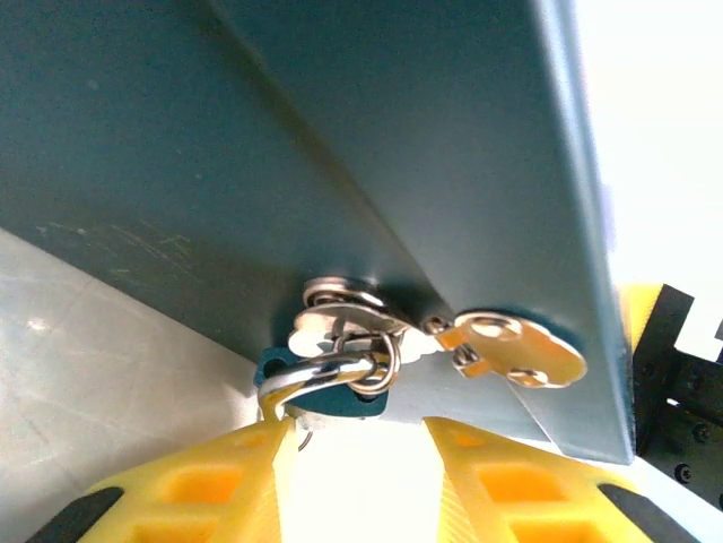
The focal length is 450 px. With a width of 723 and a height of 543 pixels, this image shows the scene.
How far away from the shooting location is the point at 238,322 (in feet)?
0.271

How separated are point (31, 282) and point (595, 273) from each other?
0.251ft

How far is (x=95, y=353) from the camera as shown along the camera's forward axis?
0.071m

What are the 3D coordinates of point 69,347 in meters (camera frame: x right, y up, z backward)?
(-0.044, -0.012, -0.068)

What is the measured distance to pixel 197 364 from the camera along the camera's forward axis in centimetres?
8.8

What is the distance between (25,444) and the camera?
63 mm

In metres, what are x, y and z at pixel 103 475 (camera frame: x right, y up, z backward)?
(-0.042, -0.034, -0.073)

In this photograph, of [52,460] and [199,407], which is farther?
[199,407]

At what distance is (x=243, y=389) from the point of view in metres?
0.099

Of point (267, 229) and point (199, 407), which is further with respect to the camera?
point (199, 407)

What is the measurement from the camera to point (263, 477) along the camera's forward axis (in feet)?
0.215

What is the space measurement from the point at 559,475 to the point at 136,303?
2.98 inches

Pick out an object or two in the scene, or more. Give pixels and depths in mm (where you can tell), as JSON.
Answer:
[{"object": "hasp ring", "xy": [345, 296]}, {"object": "starry-night tin", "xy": [284, 170], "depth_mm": 46}]

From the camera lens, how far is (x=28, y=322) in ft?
0.210

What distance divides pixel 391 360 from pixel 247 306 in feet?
0.085

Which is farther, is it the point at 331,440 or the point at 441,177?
the point at 331,440

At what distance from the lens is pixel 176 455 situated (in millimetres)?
72
